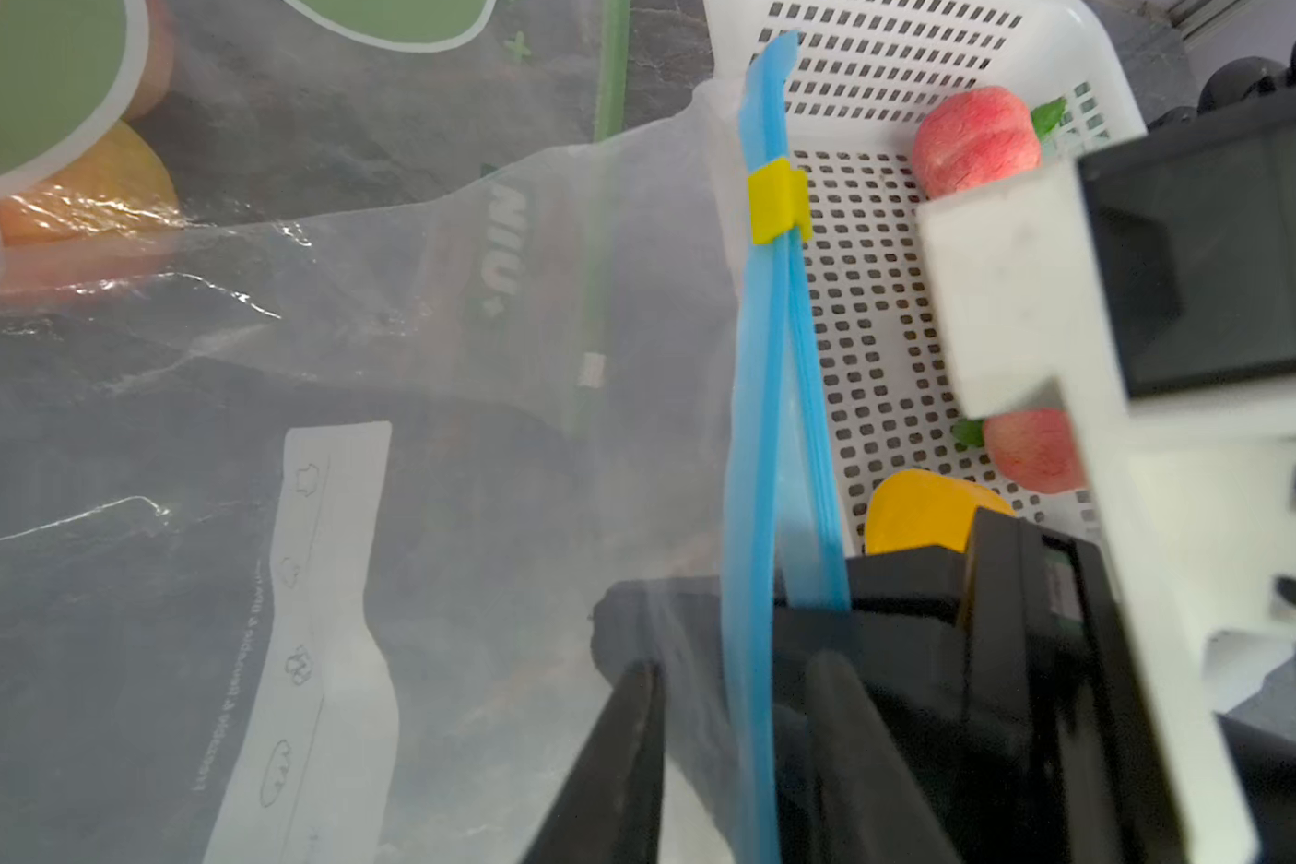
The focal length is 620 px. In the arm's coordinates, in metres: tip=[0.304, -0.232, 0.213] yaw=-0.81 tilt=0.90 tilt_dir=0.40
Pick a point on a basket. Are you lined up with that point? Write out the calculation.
Basket: at (922, 22)
Going straight down, the gripper lands at: (725, 691)
Offset right in the image ≈ 0.162 m
Offset up in the image ≈ 0.283 m
Image right, in the arm's axes = (cos(yaw), sin(yaw)) = (cos(-0.81), sin(-0.81)) = (0.689, -0.724)
Image up, in the arm's axes = (-sin(yaw), cos(yaw)) = (0.724, 0.689)
Move = offset right × image right + offset up × image up = 0.162 × (0.689, -0.724) + 0.283 × (0.724, 0.689) = (0.317, 0.078) m
Goal = tip + move = (0.304, -0.232) + (0.317, 0.078) = (0.621, -0.154) m
Length of the move = √(0.317² + 0.078²) = 0.326 m
Lined up (within 0.02 m)? 0.326 ≥ 0.02, so no
